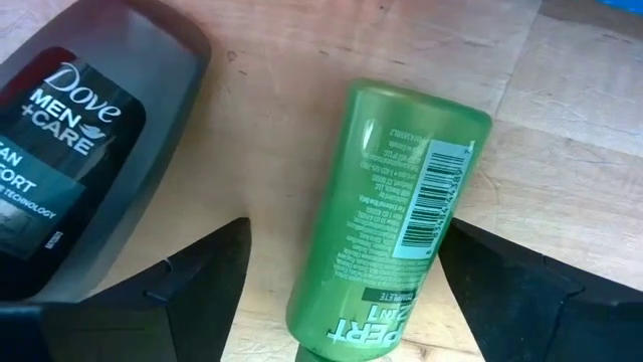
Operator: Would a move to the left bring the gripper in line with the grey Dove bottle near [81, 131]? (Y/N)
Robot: Y
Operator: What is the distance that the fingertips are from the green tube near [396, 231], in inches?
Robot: Approx. 1.2 inches
